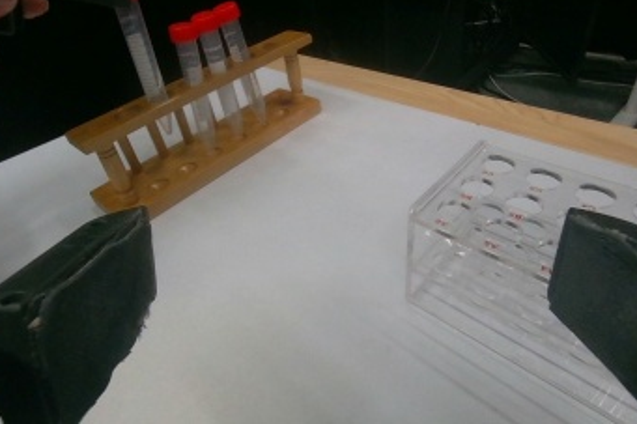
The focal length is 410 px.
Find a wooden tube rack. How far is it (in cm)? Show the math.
Pixel: (152, 183)
Edge pixels: (185, 82), (226, 171)
Size in the image = √((226 − 185)² + (171 − 82)²) = 98 px
Actual size ≈ 8.6 cm
Depth = focal length × actual size / size in the image = 410 × 8.6 / 98 = 36.0 cm
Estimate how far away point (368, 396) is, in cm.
20.6
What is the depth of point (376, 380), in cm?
21.2
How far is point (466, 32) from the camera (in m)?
1.526
